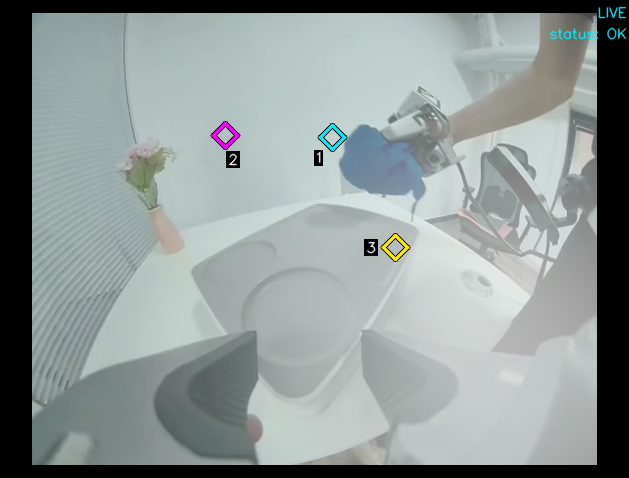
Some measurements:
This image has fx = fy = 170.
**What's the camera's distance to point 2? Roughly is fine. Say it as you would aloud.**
Eighty-four centimetres.

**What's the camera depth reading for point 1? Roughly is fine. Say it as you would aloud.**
One hundred six centimetres.

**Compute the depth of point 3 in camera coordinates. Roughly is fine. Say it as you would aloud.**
Nineteen centimetres.

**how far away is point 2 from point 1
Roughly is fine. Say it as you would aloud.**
Sixty-nine centimetres.

